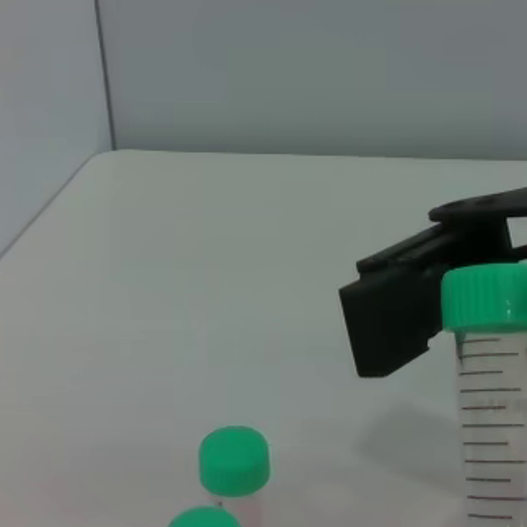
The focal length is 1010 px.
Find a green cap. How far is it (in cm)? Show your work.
Location: (234, 453)
Opposite edges: (199, 461), (269, 461)
Apparent span = 269 − 199 = 70 px
Real span ≈ 2.0 cm
Depth = focal length × real span ÷ apparent span = 1010 × 2.0 ÷ 70 = 28.9 cm
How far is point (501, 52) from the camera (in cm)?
73.9
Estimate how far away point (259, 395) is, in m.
0.510
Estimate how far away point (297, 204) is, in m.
0.706
